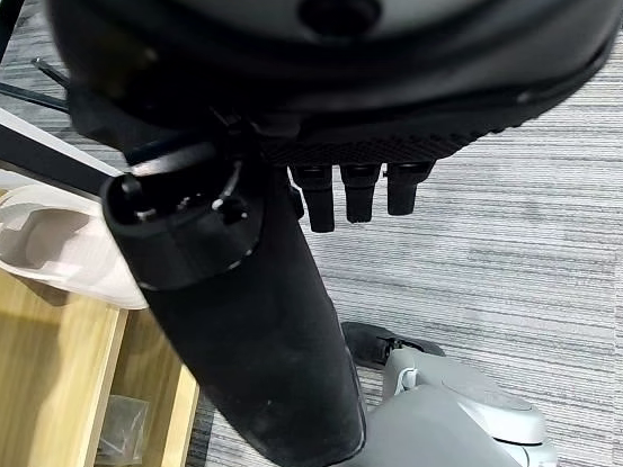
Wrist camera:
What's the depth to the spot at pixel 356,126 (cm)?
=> Somewhere near 5.7 centimeters.
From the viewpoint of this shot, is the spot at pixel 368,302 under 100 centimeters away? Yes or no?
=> yes
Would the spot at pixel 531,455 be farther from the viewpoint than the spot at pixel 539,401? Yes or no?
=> no
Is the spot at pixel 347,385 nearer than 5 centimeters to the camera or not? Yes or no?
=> no
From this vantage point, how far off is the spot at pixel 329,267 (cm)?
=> Roughly 60.9 centimeters from the viewpoint.
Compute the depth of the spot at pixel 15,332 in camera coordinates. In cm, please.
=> About 37.1 centimeters.
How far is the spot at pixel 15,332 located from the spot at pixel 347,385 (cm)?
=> I get 43.6 centimeters.
